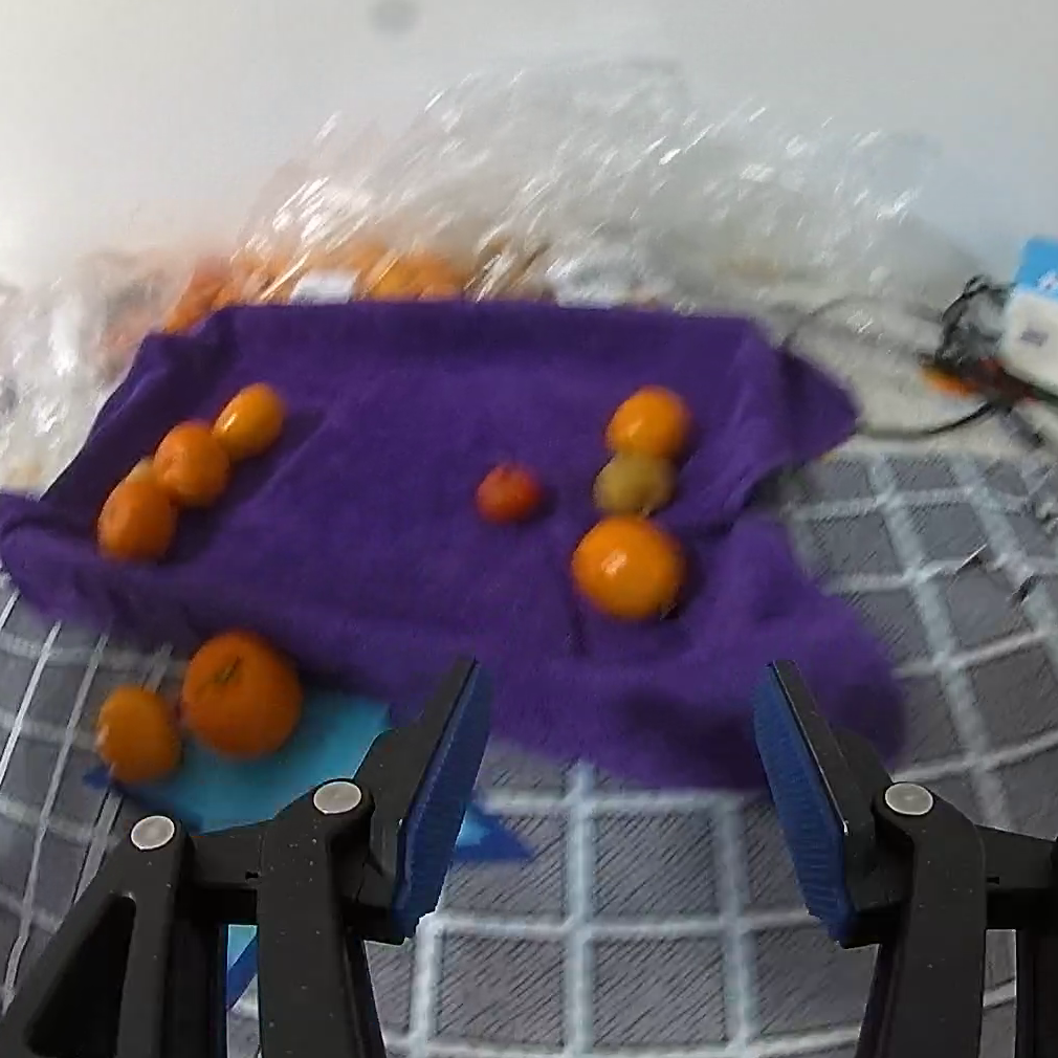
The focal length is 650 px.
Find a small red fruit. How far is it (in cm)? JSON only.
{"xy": [507, 494], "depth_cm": 24.4}
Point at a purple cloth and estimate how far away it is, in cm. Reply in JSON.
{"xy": [402, 466], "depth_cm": 28.0}
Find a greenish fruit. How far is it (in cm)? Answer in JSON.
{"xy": [636, 485], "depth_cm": 24.1}
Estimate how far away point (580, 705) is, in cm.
17.1
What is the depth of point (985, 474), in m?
0.267
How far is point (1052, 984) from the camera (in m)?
0.045
